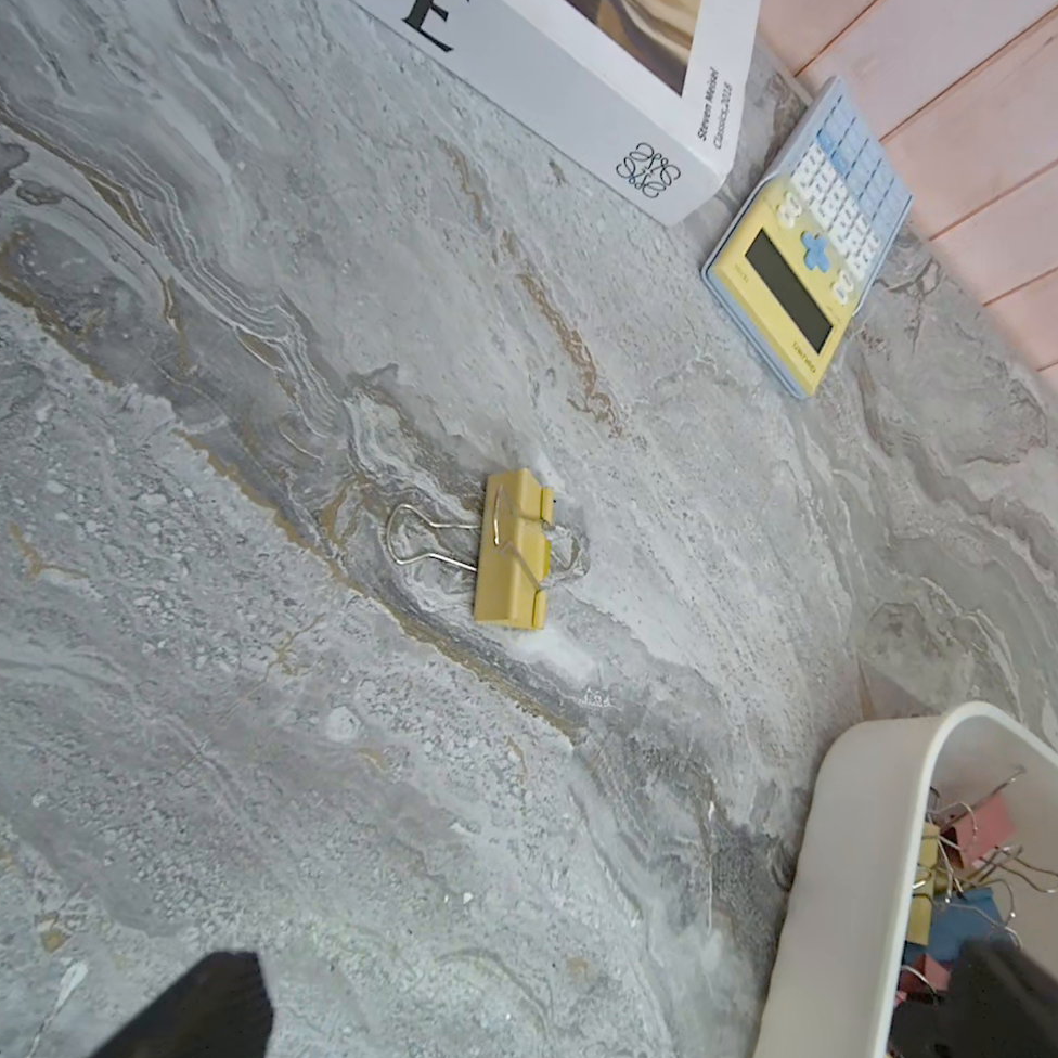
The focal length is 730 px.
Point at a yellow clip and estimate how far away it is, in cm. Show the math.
Location: (520, 500)
Edges: (509, 626), (523, 470)
Size in the image = √((523 − 509)² + (626 − 470)²) = 157 px
Actual size ≈ 5.0 cm
Distance from the camera = focal length × actual size ÷ size in the image = 730 × 5.0 ÷ 157 = 23.2 cm
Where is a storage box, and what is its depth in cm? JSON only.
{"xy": [585, 3], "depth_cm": 26.3}
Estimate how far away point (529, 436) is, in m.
0.276
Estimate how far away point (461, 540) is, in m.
0.256
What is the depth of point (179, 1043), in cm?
7.5
